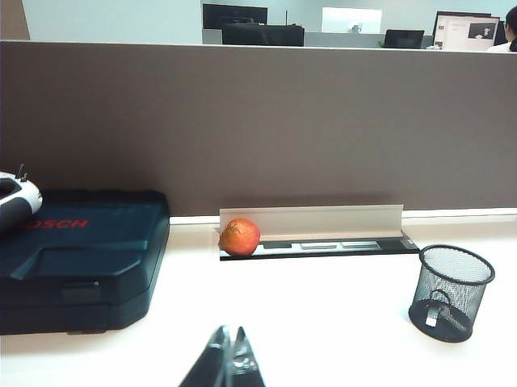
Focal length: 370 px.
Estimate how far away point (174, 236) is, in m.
0.71
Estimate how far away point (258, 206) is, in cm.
74.5
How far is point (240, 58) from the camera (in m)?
0.62
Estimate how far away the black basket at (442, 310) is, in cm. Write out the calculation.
Actual span ≈ 12.6 cm
Edge pixels: (429, 334), (463, 249)
Apparent span = √((463 - 429)² + (334 - 249)²) = 92 px
Depth = focal length · actual span / apparent span = 370 · 12.6 / 92 = 50.7 cm
